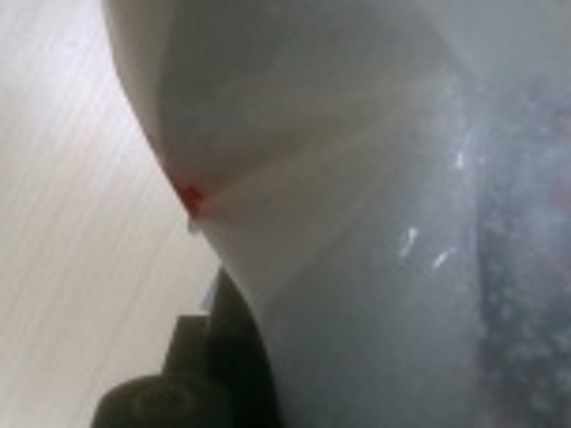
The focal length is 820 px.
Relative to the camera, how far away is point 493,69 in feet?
0.234

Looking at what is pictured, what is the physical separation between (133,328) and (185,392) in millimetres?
343

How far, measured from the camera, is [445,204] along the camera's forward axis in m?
0.070

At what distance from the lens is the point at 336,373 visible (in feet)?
0.238

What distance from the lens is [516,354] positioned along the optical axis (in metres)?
0.070

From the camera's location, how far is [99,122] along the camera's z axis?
307 mm

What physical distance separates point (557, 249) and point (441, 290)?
0.011m

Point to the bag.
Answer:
(396, 107)

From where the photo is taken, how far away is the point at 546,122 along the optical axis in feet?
0.235

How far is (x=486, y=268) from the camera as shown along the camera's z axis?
0.231 feet

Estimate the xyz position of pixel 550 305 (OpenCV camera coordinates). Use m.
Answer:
(0.023, 0.008, 0.070)

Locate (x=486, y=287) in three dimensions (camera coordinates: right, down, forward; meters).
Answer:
(0.017, 0.006, 0.070)

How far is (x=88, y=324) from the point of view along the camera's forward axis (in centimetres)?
36.6
